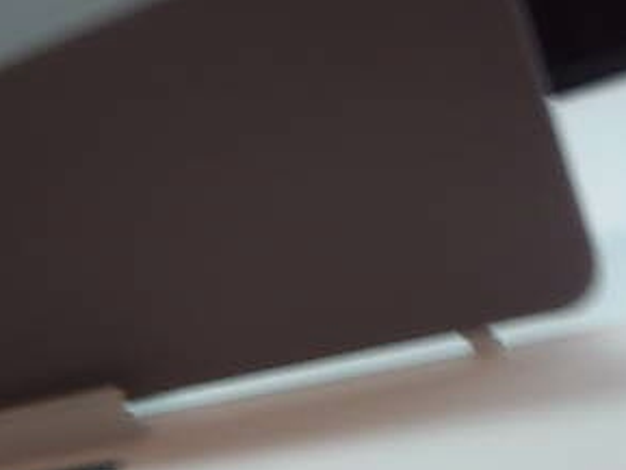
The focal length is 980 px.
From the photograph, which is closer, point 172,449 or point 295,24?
point 295,24

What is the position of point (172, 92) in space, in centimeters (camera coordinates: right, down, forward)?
(-11.0, -11.1, 77.1)

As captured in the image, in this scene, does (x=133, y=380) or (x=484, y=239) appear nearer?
(x=484, y=239)

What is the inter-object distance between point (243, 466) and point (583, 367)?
0.873 ft

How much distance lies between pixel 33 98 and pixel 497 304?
15.99 inches

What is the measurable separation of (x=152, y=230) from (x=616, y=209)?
45.9 centimetres

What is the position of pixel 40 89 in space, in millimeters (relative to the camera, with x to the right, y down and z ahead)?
(-222, -118, 798)

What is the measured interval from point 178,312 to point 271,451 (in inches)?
6.10

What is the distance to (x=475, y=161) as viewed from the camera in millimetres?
734

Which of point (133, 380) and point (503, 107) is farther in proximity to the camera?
point (133, 380)

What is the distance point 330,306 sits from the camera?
811 mm

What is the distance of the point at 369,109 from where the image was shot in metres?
0.738

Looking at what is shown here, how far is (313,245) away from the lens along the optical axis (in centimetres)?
79.3

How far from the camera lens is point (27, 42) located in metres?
2.439

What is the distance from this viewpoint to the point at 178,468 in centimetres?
80.0

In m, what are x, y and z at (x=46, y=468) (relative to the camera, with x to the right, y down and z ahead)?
(-0.249, 0.219, 0.892)

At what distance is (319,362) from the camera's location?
0.833 meters

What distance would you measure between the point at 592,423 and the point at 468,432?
8.5 cm

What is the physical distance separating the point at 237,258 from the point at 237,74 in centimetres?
15.3

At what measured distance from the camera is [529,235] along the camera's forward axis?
0.746 m

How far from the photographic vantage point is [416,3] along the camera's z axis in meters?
0.702
